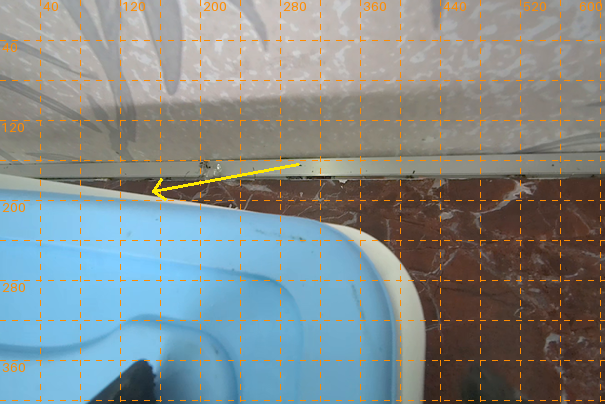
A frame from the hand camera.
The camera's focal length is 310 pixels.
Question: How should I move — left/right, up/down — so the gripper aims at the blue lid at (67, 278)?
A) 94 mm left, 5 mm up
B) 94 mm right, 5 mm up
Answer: A

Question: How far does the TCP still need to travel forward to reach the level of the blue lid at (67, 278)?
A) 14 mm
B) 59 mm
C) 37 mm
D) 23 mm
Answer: C

